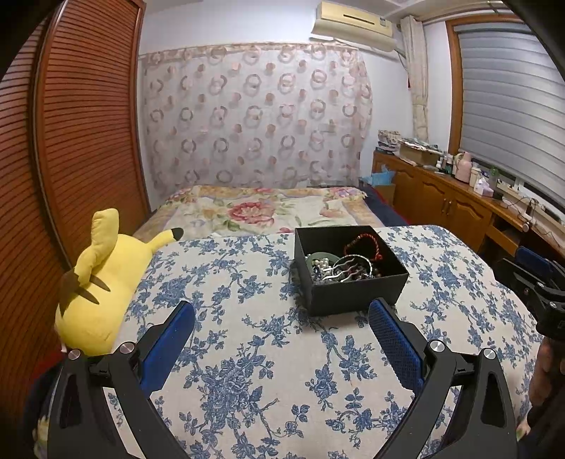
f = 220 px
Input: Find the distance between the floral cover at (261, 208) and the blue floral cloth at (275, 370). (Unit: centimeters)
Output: 108.5 centimeters.
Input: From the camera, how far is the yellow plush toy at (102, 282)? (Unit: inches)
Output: 15.7 inches.
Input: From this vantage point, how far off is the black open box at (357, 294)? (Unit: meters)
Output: 0.240 meters.
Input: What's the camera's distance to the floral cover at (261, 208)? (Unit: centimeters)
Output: 122.7 centimeters.
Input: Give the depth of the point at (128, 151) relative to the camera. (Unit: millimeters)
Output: 878 millimeters.
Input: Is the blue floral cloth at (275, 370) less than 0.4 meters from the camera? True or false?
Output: True.
